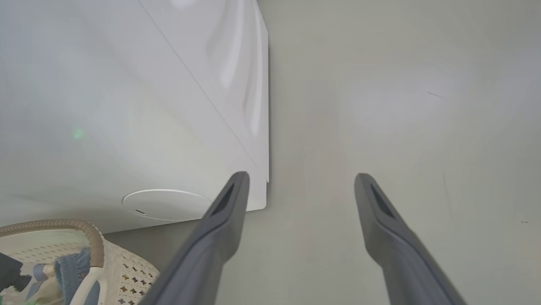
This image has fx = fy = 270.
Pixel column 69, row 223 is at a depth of 31 centimeters.
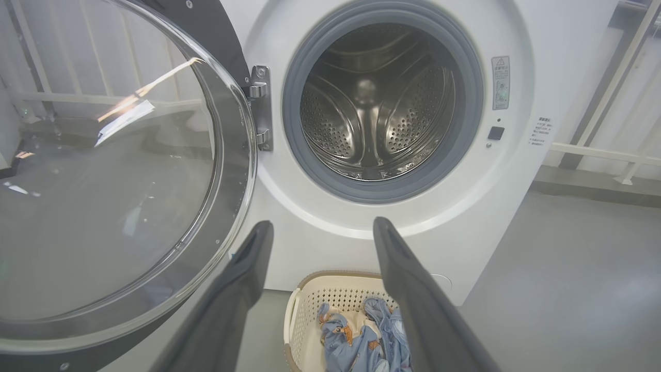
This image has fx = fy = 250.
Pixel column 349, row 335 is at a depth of 48 centimeters.
